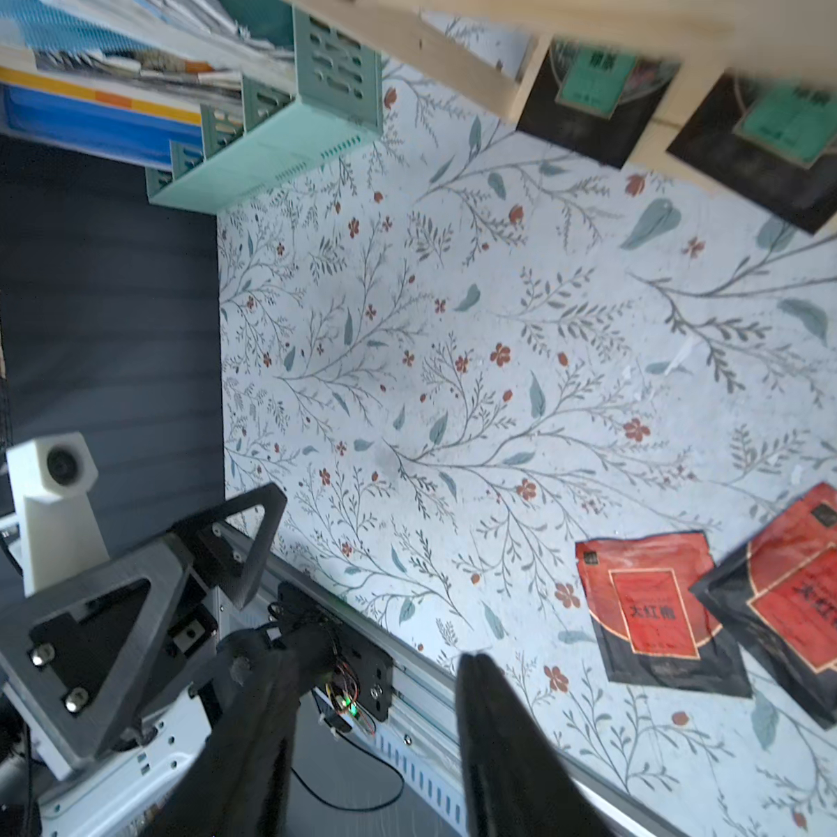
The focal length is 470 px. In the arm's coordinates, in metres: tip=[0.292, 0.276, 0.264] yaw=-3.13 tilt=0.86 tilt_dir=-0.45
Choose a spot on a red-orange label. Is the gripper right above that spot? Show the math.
Red-orange label: pixel (830, 608)
Spot straight below the gripper: (700, 468)
Offset right in the image ≈ 0.059 m
Offset up in the image ≈ -0.056 m
Image right, in the arm's axes = (cos(yaw), sin(yaw)) = (cos(-3.13), sin(-3.13)) = (-1.000, -0.012)
Image up, in the arm's axes = (-sin(yaw), cos(yaw)) = (0.012, -1.000)
Move = offset right * image right + offset up * image up = 0.059 * (-1.000, -0.012) + (-0.056) * (0.012, -1.000) = (-0.060, 0.055) m
Target = tip + move = (0.292, 0.276) + (-0.060, 0.055) = (0.232, 0.331) m
Distance to move = sqrt((-0.060)^2 + 0.055^2) = 0.081 m
Lined up (within 0.02 m)? 0.081 >= 0.02, so no
